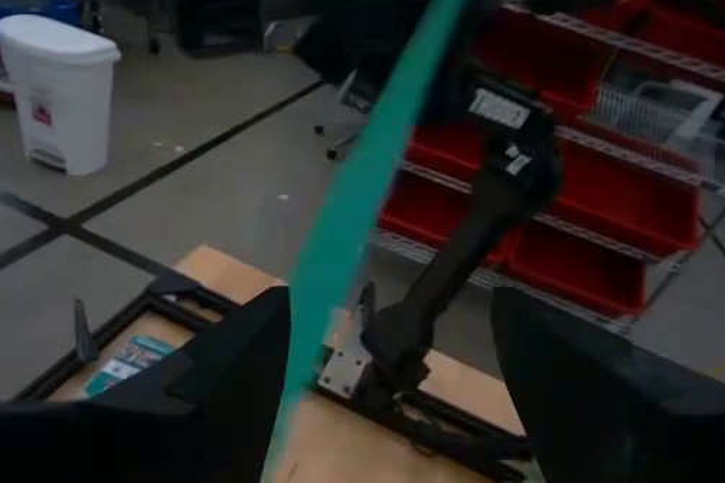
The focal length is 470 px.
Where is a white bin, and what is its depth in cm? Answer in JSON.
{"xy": [59, 58], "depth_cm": 187.8}
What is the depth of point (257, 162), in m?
2.821
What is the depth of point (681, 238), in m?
1.734
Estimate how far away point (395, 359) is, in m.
0.578
